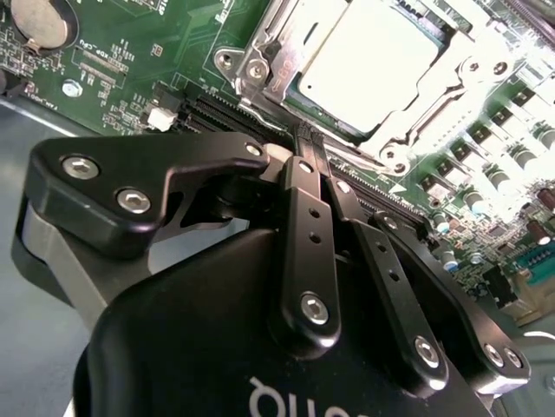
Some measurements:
* **the cpu @ (368, 61) camera depth:** 13.1 cm
* **the green motherboard @ (114, 78) camera depth:** 14.8 cm
* **the spot at pixel (426, 328) camera depth:** 8.1 cm
* **the spot at pixel (232, 139) camera depth:** 11.6 cm
* **the spot at pixel (310, 301) camera depth:** 7.1 cm
